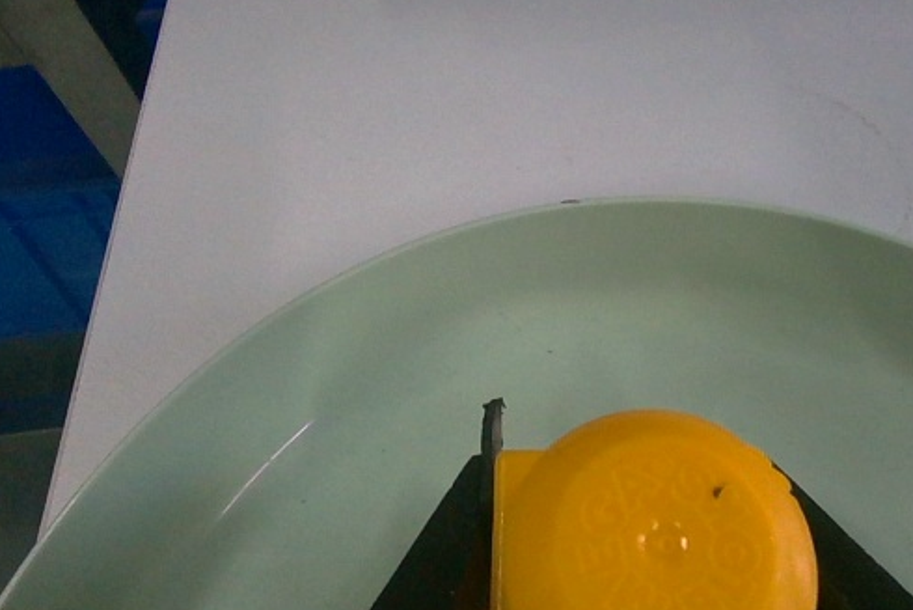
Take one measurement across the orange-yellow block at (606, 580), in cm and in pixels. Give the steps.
Physical span ~ 3.0 cm
Opposite edges: (492, 580), (817, 580)
Span in the image = 817 - 492 = 325 px
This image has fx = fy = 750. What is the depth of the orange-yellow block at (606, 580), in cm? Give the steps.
Distance = focal length * physical span / span in the image = 750 * 3.0 / 325 = 6.9 cm
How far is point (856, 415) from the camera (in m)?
0.125
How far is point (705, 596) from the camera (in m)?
0.066
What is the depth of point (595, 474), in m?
0.073
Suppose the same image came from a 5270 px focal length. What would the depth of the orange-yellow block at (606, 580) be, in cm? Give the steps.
Distance = focal length * physical span / span in the image = 5270 * 3.0 / 325 = 48.6 cm
